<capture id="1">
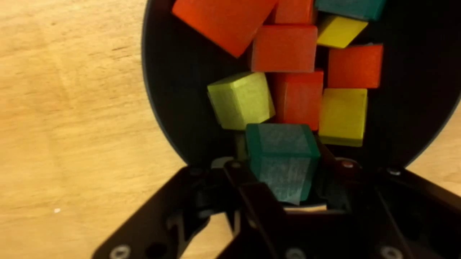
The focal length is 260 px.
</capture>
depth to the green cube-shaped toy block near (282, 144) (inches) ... 5.7
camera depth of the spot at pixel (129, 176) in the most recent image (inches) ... 8.9
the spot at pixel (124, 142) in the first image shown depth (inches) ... 8.5
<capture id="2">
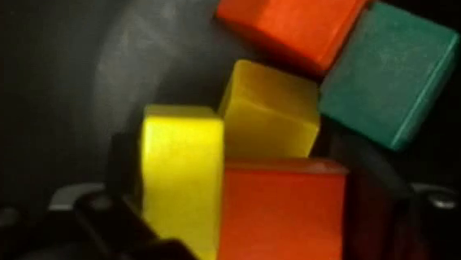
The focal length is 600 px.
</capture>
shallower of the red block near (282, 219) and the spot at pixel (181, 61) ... red block near (282, 219)
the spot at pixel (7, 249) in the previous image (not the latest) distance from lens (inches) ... 9.7
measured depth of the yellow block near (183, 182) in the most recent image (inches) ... 5.5
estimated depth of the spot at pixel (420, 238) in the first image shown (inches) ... 4.2
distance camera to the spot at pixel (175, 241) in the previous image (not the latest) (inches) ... 3.6
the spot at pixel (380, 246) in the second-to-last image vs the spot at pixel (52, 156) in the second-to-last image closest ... spot at pixel (380, 246) in the second-to-last image
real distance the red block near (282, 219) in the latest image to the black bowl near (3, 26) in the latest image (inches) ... 3.5
